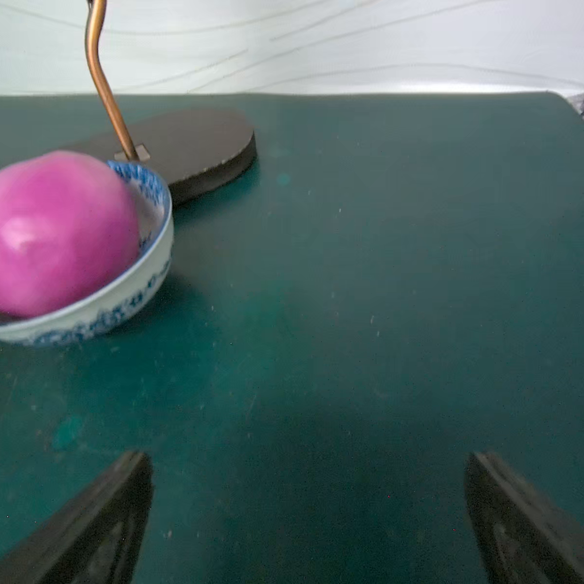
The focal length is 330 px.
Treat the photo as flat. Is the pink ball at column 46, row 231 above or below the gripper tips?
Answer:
In the photo, the pink ball at column 46, row 231 is above the gripper tips.
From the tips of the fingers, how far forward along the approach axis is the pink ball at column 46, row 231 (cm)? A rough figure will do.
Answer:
Looks like 8 cm.
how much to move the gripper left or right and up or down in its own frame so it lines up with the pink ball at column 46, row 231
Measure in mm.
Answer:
The gripper should go 119 mm to the left and 41 mm up.
